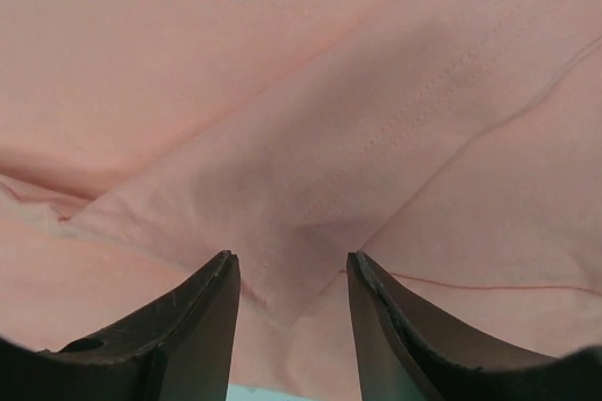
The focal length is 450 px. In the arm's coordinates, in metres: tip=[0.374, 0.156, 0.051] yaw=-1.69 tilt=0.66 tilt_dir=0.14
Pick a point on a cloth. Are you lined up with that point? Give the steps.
Cloth: pixel (150, 98)
Spot straight below the gripper: (309, 231)
Gap right in the picture ≈ -0.066 m
Gap up in the picture ≈ 0.052 m
Picture right, in the arm's axes = (cos(yaw), sin(yaw)) = (cos(-1.69), sin(-1.69)) = (-0.119, -0.993)
Picture up, in the arm's axes = (-sin(yaw), cos(yaw)) = (0.993, -0.119)
Move = gap right × picture right + gap up × picture up = -0.066 × (-0.119, -0.993) + 0.052 × (0.993, -0.119) = (0.059, 0.059) m
Goal = tip + move = (0.374, 0.156) + (0.059, 0.059) = (0.433, 0.215) m
Length of the move = √(0.059² + 0.059²) = 0.083 m
Lined up (within 0.02 m)? 0.083 ≥ 0.02, so no
